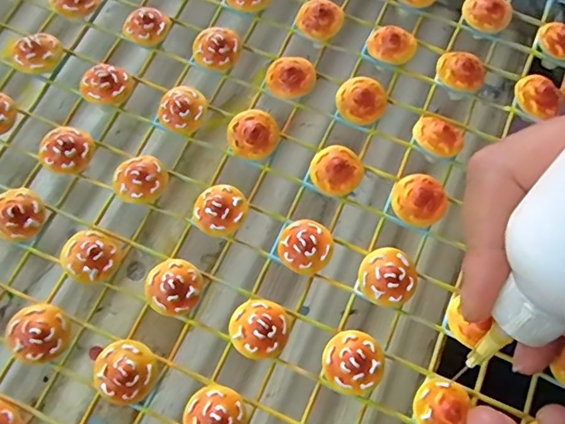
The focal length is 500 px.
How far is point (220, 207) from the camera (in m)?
0.178
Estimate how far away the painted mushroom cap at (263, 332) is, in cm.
16.7
